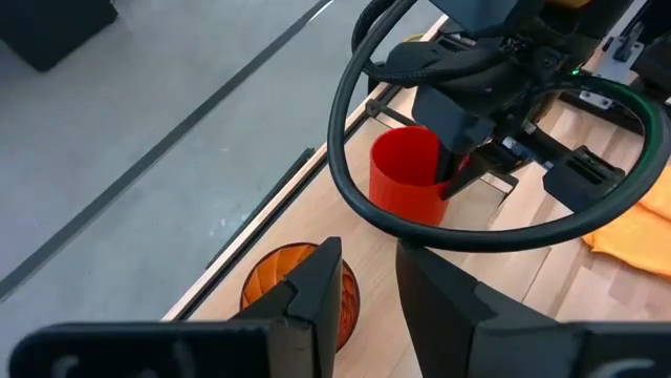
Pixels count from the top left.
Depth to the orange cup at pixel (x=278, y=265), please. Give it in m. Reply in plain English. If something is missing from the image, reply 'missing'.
Looks like 0.27 metres.

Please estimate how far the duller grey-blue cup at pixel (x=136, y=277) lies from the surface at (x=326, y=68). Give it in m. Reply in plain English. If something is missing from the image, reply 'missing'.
missing

